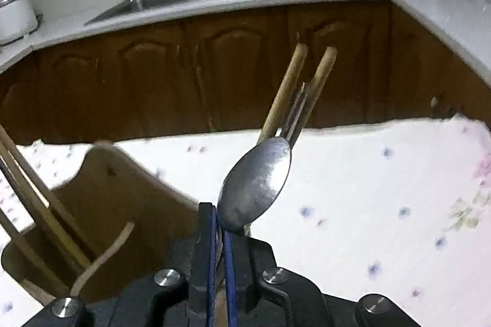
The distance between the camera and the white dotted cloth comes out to 28.5 cm.
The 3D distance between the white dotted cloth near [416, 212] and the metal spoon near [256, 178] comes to 27.4 cm.
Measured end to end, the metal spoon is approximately 3.6 cm.
